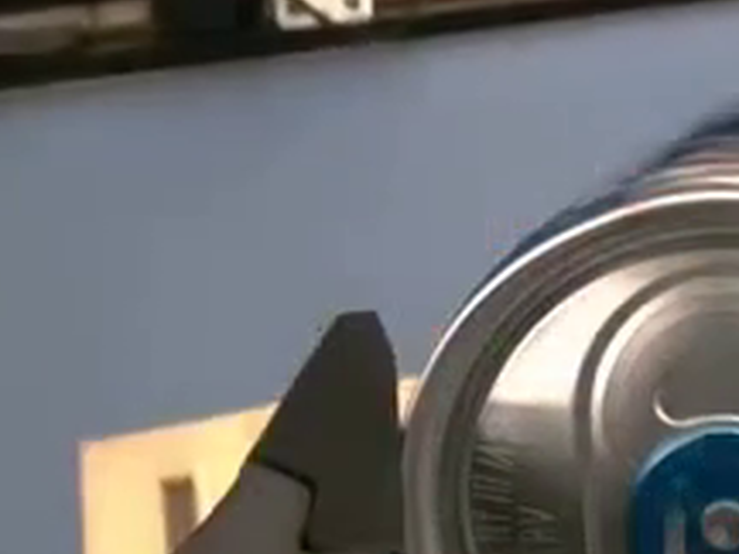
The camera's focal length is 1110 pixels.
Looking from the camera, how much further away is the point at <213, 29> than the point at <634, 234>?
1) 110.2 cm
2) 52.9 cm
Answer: 2)
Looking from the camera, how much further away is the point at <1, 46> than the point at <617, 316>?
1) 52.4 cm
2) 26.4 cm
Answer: 1)
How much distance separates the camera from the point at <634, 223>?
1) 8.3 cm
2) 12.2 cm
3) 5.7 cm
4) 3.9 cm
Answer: 1)
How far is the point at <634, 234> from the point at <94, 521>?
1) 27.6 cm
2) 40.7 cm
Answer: 1)
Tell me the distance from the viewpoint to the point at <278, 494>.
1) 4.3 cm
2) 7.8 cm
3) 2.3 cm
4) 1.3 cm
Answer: 2)
